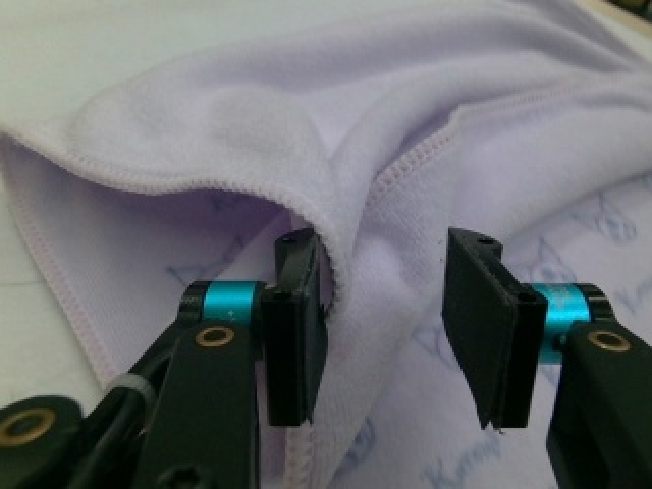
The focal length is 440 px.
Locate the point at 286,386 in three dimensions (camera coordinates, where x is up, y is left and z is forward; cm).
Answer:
(-2.4, 0.7, 7.6)

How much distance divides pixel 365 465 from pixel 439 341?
1.79 inches

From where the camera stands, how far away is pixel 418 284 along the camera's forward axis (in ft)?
0.45

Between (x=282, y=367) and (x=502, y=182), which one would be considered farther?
(x=502, y=182)

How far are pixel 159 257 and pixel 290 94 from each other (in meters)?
0.10

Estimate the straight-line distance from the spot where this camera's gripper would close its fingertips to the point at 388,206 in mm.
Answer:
35

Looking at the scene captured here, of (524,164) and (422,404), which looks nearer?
(422,404)

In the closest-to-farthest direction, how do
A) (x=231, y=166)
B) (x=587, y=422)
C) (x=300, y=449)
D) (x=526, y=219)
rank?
(x=587, y=422) → (x=300, y=449) → (x=231, y=166) → (x=526, y=219)

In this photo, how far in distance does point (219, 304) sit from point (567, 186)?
0.576ft

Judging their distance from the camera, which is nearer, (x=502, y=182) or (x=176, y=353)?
(x=176, y=353)

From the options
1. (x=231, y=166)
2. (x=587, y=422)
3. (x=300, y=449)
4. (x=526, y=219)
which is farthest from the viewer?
(x=526, y=219)

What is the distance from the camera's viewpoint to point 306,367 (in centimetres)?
7.6

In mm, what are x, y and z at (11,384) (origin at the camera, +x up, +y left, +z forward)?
(-39, 87, 124)

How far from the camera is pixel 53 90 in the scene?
0.680ft

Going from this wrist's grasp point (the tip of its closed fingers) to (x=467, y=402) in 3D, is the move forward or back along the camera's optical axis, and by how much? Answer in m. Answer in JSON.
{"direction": "forward", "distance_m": 0.024}

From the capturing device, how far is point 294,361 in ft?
0.25

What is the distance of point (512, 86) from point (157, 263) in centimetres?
19.5

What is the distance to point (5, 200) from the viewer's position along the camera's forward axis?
0.16m

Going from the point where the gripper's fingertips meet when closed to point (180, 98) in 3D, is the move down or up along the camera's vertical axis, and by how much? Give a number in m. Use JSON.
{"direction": "up", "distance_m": 0.065}

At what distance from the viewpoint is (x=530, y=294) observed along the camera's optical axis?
0.07 metres

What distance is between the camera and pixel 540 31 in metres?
0.27

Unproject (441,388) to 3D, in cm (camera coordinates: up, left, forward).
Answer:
(-4.6, -3.7, 13.9)

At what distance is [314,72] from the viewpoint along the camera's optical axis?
211mm

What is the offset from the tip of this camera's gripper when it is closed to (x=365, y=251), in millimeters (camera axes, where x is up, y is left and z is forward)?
(5, 2, 19)

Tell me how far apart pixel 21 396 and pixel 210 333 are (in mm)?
87

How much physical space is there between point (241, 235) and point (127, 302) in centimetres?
4.5

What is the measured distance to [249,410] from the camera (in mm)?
55
